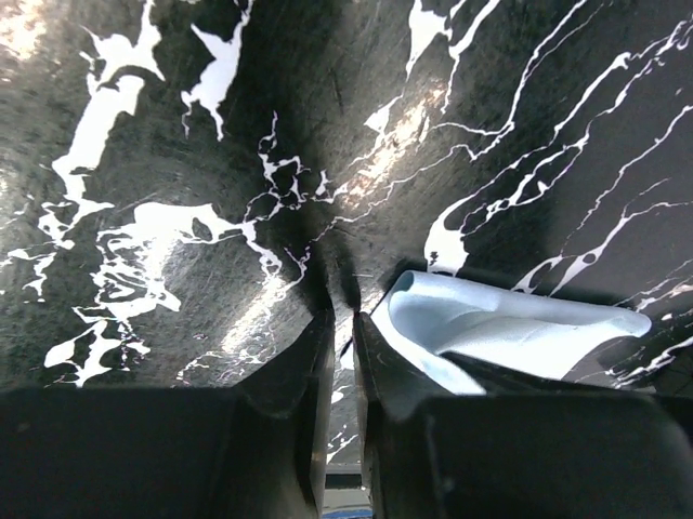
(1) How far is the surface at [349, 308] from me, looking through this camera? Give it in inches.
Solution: 5.8 in.
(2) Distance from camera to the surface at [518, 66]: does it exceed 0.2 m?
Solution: No.
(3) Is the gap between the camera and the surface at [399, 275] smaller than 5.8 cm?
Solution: No.
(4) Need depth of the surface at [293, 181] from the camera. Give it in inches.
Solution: 4.1 in.
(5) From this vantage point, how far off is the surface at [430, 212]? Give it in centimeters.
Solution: 12.2 cm.
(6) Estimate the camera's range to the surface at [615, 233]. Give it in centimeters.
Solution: 15.0 cm.
